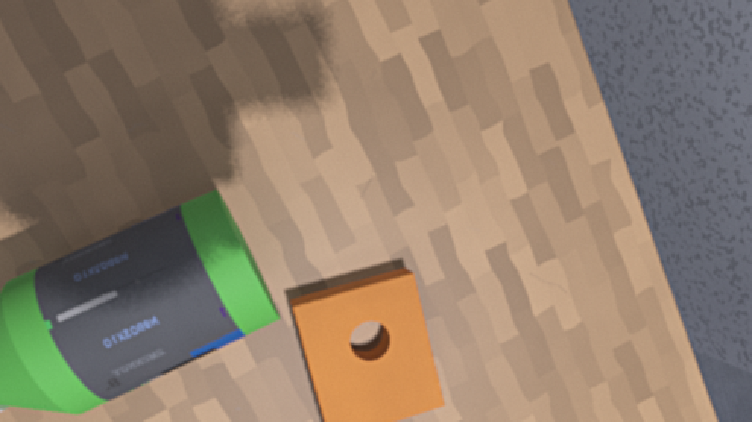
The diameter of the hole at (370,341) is 1.9 cm.
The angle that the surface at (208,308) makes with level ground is 17°.
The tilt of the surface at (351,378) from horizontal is 0°.
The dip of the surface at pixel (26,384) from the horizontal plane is 36°.
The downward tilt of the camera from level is 78°.
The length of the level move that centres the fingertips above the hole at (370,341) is 2.3 cm.
